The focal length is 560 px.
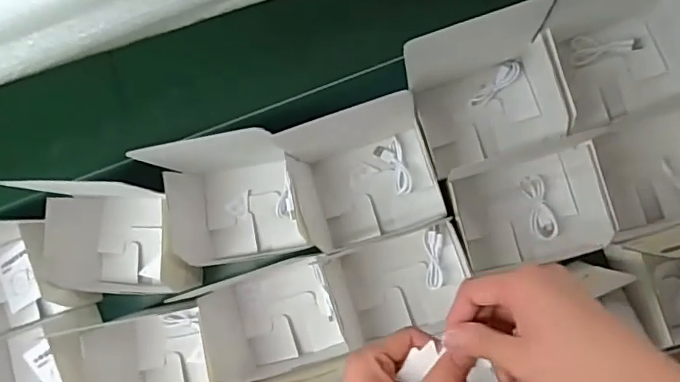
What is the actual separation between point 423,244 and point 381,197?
7.7 centimetres

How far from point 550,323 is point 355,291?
0.356 metres

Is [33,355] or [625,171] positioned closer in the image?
[625,171]

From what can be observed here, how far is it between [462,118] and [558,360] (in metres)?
0.375

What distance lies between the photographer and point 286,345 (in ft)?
2.294

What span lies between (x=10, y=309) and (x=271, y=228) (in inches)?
14.81

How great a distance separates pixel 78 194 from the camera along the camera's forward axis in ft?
2.252

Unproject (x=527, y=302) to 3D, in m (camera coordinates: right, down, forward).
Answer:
(0.122, 0.073, 0.367)

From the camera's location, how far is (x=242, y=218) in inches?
28.15

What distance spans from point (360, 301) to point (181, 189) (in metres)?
0.270

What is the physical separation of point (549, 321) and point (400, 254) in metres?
0.335

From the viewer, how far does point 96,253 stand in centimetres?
73.3

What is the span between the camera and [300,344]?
699 mm

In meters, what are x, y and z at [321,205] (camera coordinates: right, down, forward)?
(-0.023, 0.018, 0.704)

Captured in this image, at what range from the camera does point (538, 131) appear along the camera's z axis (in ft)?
2.177

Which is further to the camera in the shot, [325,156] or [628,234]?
[325,156]

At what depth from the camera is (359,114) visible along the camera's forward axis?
687mm

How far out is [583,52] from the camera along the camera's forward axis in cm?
66.3

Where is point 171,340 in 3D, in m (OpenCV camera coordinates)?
(-0.216, 0.192, 0.720)

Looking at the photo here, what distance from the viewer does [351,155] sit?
0.698 meters
